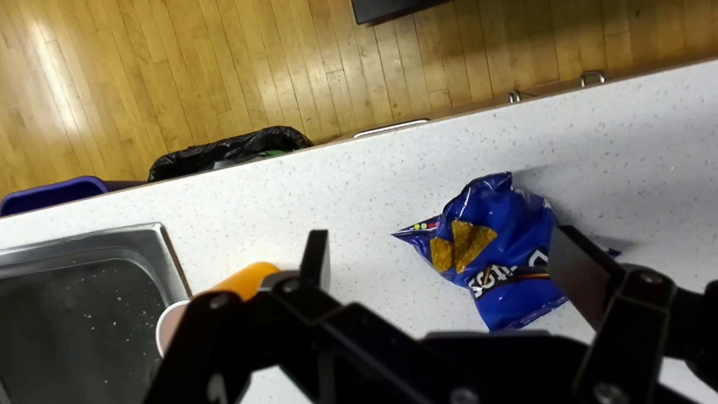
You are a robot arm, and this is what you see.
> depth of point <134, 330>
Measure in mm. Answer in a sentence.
Point <134, 330> appears at a camera distance of 535 mm.
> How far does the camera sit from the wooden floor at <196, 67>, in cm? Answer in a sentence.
From the viewpoint of this photo, the wooden floor at <196, 67> is 140.4 cm away.
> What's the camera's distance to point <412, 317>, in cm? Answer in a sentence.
The camera sees point <412, 317> at a depth of 42.7 cm.
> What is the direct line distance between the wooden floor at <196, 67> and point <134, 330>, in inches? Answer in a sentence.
The wooden floor at <196, 67> and point <134, 330> sit about 43.6 in from each other.
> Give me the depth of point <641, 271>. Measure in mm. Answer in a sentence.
The distance between the lens and point <641, 271> is 120 mm.
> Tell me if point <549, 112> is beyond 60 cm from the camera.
No.
